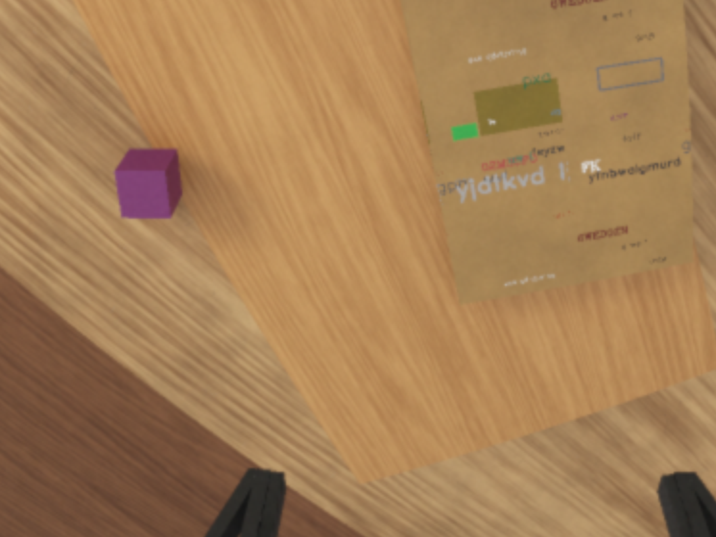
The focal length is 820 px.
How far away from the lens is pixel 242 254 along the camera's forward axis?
1.742 feet

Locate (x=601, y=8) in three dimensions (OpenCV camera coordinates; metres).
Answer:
(0.133, -0.142, 0.416)

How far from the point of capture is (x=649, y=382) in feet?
1.906

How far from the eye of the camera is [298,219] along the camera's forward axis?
0.516m

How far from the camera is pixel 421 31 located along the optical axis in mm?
429

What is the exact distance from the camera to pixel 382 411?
0.601 metres

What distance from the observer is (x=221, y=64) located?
46.2 centimetres

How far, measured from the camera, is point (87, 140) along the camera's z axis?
492 mm

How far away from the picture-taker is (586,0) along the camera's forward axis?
1.359 feet

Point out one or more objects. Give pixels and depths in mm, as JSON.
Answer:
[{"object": "book", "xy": [553, 98], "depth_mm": 446}, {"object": "block", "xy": [148, 183], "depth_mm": 470}]
